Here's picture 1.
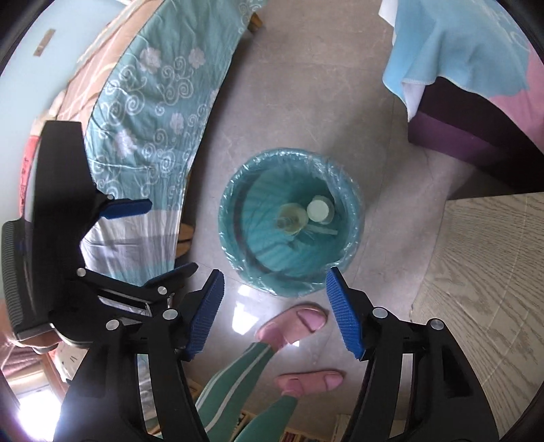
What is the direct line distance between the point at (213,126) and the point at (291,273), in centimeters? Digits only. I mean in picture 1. 59.9
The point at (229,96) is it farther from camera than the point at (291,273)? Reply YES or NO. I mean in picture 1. YES
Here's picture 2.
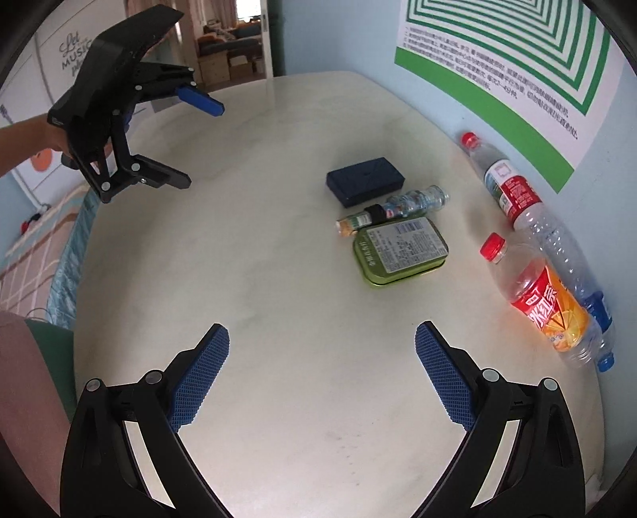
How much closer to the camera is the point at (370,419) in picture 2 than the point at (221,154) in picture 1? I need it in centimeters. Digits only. 51.4
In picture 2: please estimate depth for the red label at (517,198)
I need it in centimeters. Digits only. 24.0
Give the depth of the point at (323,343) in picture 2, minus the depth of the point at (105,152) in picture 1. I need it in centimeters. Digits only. -11.9
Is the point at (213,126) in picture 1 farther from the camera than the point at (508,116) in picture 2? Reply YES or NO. YES
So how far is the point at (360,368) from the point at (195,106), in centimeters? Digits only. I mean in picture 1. 98.2
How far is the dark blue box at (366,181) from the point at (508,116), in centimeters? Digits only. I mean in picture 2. 27.8
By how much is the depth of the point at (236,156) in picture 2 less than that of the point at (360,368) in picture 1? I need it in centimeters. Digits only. 20.0
